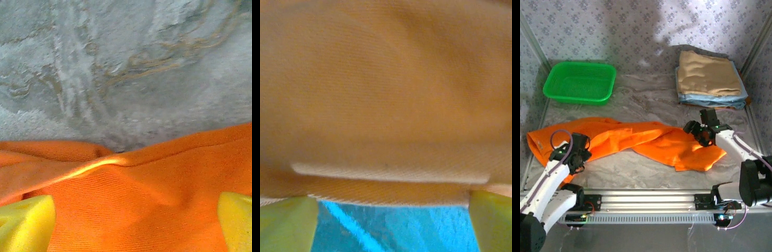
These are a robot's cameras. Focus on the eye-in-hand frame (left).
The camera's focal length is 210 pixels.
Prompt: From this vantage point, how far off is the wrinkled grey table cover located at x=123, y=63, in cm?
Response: Roughly 15.1 centimetres.

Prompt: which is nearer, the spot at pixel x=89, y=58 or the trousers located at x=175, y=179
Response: Going with the trousers located at x=175, y=179.

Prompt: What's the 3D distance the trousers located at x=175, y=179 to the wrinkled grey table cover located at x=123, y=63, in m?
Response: Roughly 0.089 metres in a straight line.

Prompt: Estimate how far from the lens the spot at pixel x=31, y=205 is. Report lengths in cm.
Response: Approximately 8.1 centimetres.

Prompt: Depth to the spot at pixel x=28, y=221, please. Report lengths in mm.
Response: It's roughly 74 millimetres from the lens.

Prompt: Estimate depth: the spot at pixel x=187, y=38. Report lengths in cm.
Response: Close to 12.8 centimetres.

